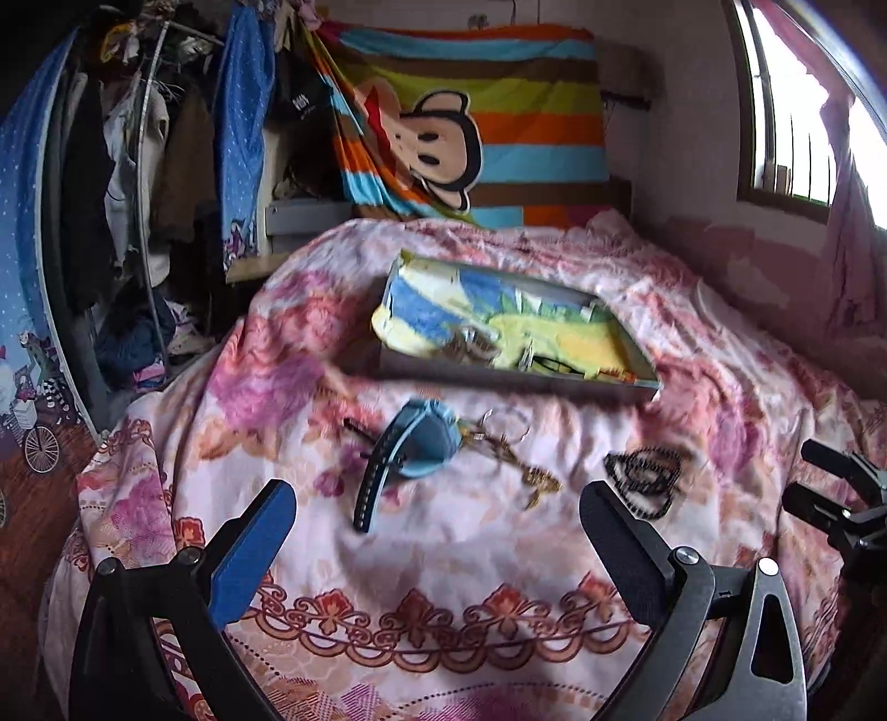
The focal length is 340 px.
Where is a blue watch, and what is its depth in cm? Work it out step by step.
Position in the image: (423, 436)
Edges: (355, 503), (450, 409)
Apparent size = sqrt((450 - 355)**2 + (503 - 409)**2) = 134 px
Physical size ~ 9.6 cm
Depth = focal length * physical size / apparent size = 340 * 9.6 / 134 = 24.4 cm
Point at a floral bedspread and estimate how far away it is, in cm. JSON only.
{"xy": [472, 604], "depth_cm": 15.0}
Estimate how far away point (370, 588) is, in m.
0.173
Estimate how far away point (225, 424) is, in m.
0.238
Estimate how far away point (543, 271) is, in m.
0.849
